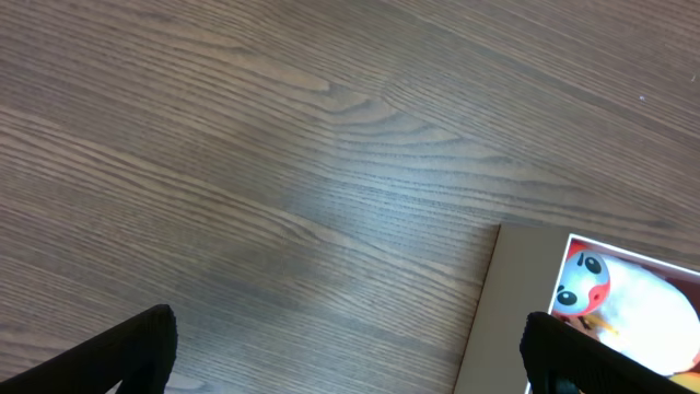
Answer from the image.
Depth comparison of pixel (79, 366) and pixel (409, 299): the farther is pixel (409, 299).
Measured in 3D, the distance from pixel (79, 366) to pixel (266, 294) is 25.6cm.
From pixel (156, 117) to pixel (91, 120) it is 5.3cm.
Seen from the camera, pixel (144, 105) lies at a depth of 30.0cm.
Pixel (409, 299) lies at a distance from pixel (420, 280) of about 2.0cm.
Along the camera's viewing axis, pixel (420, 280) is 32.9cm out.
